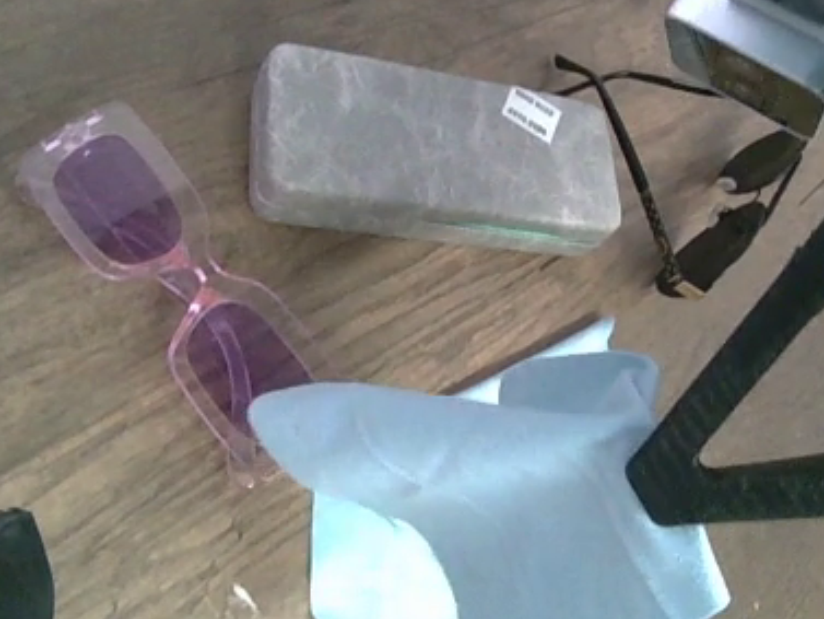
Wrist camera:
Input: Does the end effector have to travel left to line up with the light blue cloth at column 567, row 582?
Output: Nope
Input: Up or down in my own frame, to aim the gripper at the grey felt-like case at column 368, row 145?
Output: down
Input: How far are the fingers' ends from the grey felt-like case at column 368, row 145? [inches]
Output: 10.1
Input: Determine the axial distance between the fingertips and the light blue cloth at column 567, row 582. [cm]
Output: 7.3
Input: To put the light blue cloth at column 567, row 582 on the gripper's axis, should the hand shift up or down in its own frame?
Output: down
